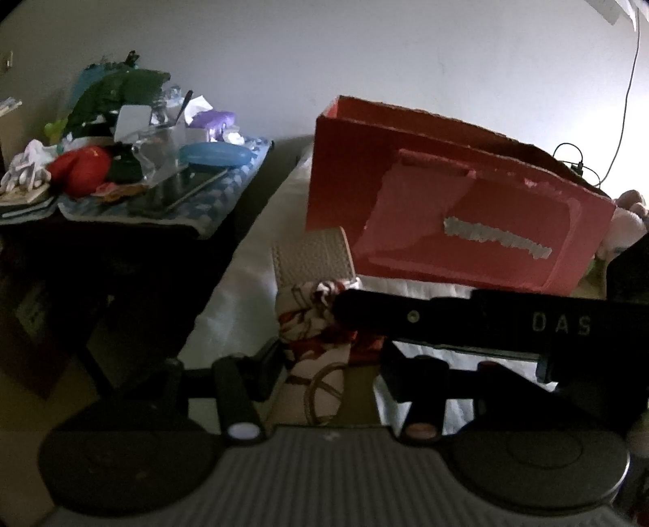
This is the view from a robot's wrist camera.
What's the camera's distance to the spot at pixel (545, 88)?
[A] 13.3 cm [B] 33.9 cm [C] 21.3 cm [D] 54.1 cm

[D] 54.1 cm

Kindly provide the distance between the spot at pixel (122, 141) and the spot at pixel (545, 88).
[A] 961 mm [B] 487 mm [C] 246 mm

[A] 961 mm

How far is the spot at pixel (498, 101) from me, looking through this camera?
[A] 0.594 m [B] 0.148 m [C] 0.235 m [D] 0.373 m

[A] 0.594 m

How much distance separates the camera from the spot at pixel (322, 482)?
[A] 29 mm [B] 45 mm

[B] 45 mm

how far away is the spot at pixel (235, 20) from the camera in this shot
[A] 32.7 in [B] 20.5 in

[B] 20.5 in

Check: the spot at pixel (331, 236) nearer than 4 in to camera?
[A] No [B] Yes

[A] No

